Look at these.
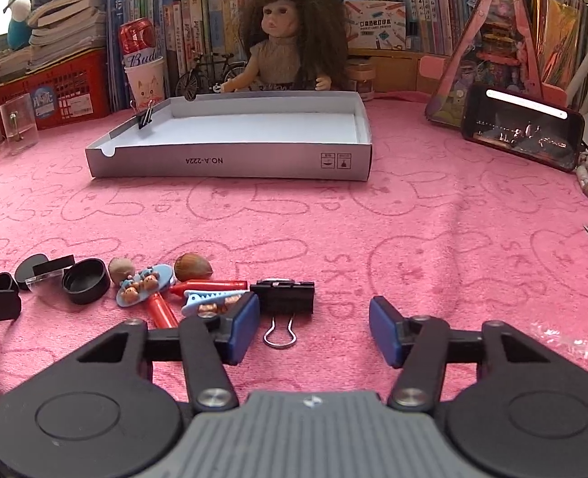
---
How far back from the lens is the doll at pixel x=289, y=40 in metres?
0.475 m.
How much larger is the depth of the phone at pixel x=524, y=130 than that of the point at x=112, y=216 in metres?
0.075 m.
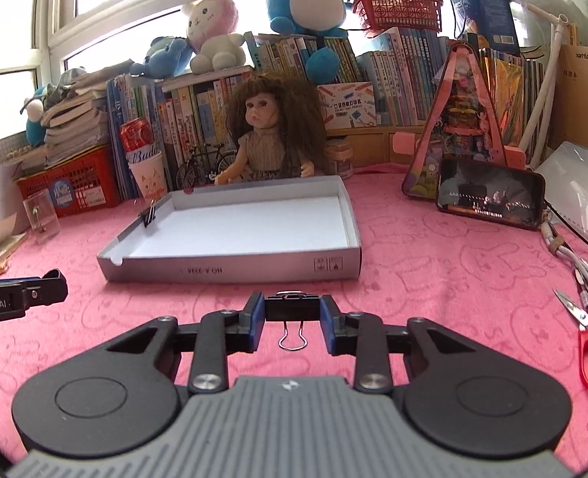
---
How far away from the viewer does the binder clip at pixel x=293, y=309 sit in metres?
0.140 m.
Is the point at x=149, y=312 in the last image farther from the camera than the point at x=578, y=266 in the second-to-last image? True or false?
True.
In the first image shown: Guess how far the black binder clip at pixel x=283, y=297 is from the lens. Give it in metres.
0.170 m.
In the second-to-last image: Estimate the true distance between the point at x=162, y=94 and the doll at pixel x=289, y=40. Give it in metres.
0.268 m.
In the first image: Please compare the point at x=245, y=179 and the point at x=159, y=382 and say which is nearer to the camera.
The point at x=159, y=382.
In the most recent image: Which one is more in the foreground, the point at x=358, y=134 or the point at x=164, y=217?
The point at x=164, y=217.
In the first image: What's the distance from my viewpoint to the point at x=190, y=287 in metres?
0.182 m.
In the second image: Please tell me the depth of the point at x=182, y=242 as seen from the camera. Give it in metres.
0.370 m.
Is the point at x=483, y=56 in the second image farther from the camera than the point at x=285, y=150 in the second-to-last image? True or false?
True.
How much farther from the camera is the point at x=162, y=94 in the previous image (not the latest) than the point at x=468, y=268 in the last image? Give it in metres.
0.315 m.
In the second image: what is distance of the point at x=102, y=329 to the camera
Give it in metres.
0.226 m.
